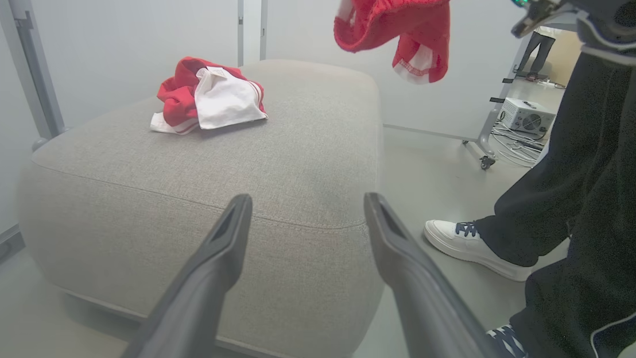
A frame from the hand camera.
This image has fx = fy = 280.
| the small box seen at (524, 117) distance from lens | 164.5 centimetres |
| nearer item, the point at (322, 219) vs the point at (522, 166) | the point at (322, 219) |
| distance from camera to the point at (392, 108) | 125.8 centimetres |
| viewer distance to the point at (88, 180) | 34.4 centimetres |
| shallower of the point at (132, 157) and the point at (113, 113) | the point at (132, 157) |
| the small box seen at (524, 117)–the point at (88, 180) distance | 203.2 centimetres |
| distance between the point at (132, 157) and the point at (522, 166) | 149.6 centimetres |
